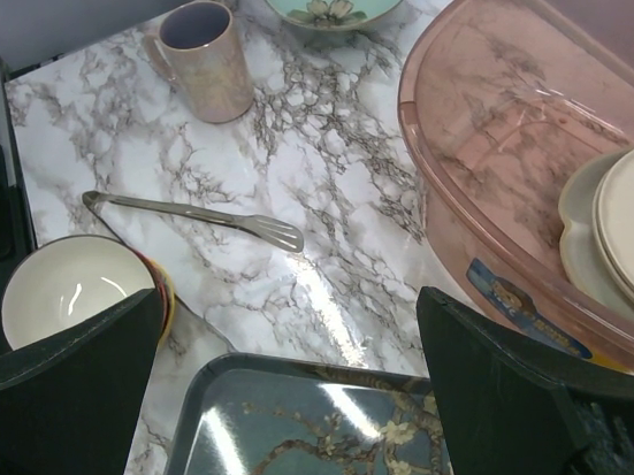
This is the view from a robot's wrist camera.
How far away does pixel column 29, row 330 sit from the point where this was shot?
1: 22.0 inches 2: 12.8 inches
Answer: 2
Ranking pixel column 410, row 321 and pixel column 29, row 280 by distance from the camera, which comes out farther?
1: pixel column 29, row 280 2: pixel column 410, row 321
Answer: 2
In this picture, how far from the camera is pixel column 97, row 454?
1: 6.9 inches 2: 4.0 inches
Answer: 2
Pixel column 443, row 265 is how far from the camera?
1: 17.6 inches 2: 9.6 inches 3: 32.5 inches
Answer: 1
